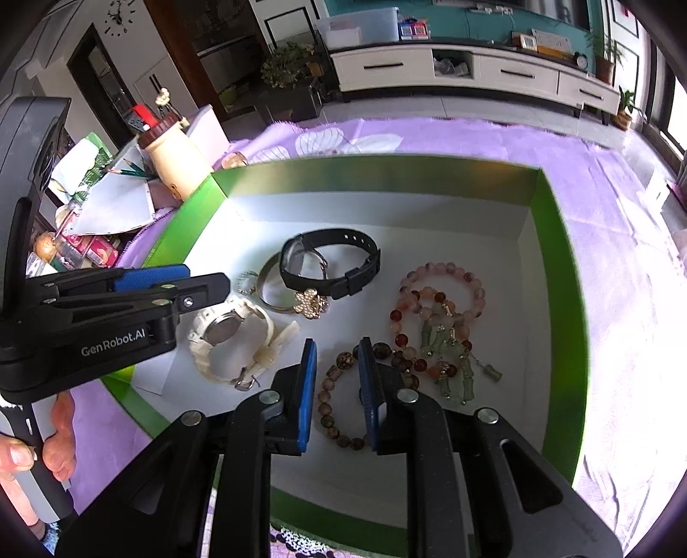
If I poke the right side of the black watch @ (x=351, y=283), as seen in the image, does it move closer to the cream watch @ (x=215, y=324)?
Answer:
yes
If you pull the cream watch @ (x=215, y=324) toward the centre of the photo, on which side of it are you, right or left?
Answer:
right
